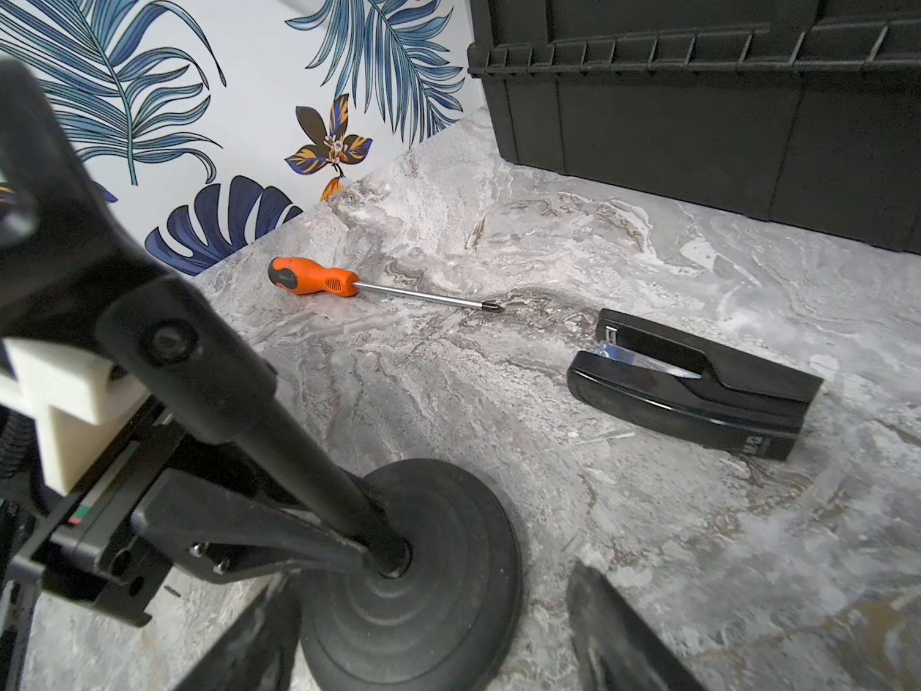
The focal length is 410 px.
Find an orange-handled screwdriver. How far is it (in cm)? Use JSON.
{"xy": [295, 273], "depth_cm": 40.4}
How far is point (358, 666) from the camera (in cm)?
17.4
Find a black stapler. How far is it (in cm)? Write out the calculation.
Pixel: (720, 399)
Edge pixels: (675, 436), (707, 340)
Apparent size = sqrt((707 - 675)^2 + (436 - 340)^2) = 101 px
True size: about 4.8 cm
Distance from the camera = focal length * true size / apparent size = 410 * 4.8 / 101 = 19.5 cm
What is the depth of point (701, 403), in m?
0.190
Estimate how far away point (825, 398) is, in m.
0.202
